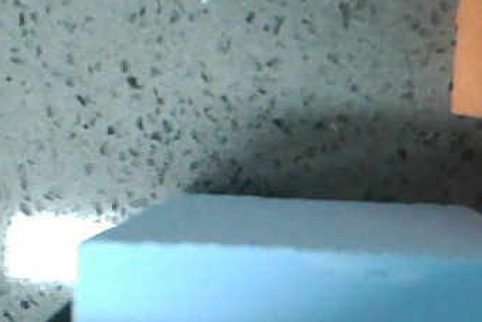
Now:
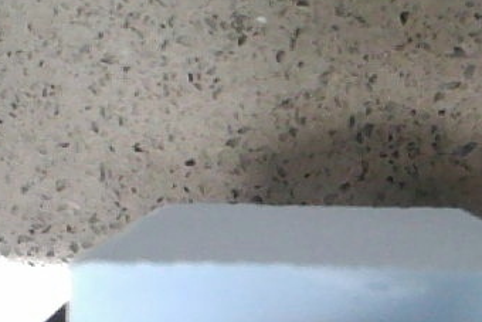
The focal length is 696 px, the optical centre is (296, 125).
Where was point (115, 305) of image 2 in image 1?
moved
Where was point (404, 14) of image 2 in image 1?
out of view
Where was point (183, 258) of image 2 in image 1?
moved
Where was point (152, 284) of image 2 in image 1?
moved
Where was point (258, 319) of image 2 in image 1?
moved
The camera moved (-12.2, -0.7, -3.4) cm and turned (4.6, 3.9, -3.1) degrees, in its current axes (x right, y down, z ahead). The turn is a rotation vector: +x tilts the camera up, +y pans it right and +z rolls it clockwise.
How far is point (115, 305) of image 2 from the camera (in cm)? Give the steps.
Same point in image 1: it moved, so can't triangulate
Depth by eye ≈ 7.7 cm
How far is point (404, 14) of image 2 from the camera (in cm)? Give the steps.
Same point in image 1: out of view, so can't triangulate
Depth by eye ≈ 17.9 cm
